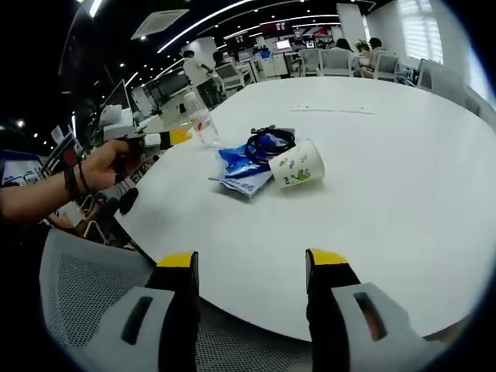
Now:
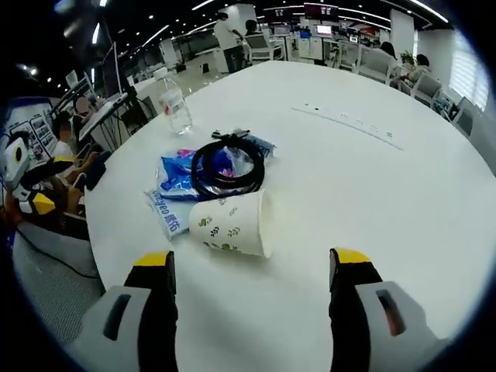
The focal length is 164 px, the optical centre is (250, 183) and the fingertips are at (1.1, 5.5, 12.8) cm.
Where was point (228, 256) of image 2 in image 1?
[297, 191]
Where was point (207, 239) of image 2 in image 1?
[287, 173]
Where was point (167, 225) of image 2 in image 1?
[244, 189]
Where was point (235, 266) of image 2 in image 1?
[303, 196]
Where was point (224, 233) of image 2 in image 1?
[298, 162]
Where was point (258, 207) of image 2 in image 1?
[311, 143]
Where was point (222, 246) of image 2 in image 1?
[297, 175]
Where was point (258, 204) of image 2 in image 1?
[311, 142]
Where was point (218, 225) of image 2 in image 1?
[293, 158]
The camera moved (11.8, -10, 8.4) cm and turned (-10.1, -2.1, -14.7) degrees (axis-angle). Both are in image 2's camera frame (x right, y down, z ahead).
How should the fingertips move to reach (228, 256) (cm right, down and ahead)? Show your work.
Same point in image 1: (297, 191)
Lens distortion: too large to triangulate
Depth by eye ≈ 18.2 cm
Right of the camera ≈ -2.7 cm
Down from the camera ≈ 8.9 cm
From the fingertips = (right, down, depth) - fingertips = (-2.7, 8.9, 18.2) - (1.1, 5.5, 12.8) = (-3.8, 3.4, 5.4) cm
If I closed now, would that point be between the fingertips? no
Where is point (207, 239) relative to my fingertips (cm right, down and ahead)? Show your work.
Same point in image 1: (287, 173)
Lens distortion: small
Corrected for the turn = (287, 173) rotated by (10.1, 2.1, 14.7) degrees = (299, 154)
Parallax in x = 299 - 207 = 92 px
Pixels from centre = 299 - 250 = 49 px
Depth = (focal length × move right - pixels from centre × move ahead) / parallax = (164 × 11.8 - 49 × 8.4) / 92 = (1935.2 - 411.6) / 92 = 1523.6 / 92 = 16.6 cm
Right of the camera ≈ -4.7 cm
Down from the camera ≈ 6.0 cm
From the fingertips = (right, down, depth) - fingertips = (-4.7, 6.0, 16.6) - (1.1, 5.5, 12.8) = (-5.8, 0.5, 3.8) cm
If I closed now, would that point be between the fingertips? no
